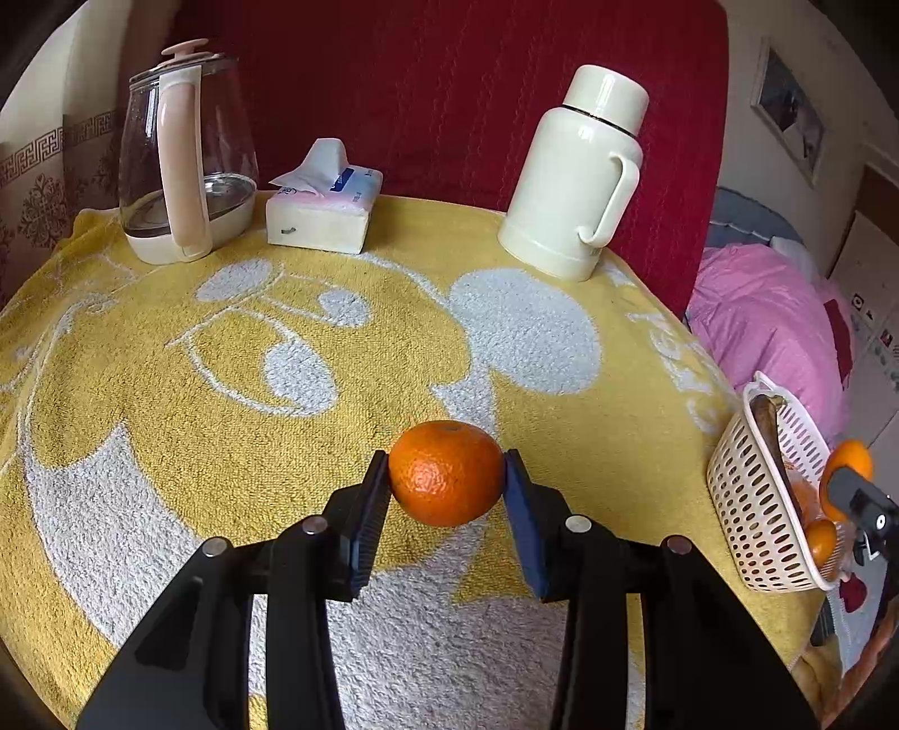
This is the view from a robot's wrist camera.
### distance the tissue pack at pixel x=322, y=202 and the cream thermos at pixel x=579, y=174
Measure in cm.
approx. 24.2cm

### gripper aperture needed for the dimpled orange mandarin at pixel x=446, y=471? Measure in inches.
approx. 1.4in

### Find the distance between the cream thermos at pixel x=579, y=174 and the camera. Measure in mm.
approx. 281mm

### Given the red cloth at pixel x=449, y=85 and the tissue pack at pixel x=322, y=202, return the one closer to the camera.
the tissue pack

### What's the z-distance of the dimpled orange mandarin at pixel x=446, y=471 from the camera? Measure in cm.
approx. 9.9cm

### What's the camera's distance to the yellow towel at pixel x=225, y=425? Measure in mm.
approx. 150mm

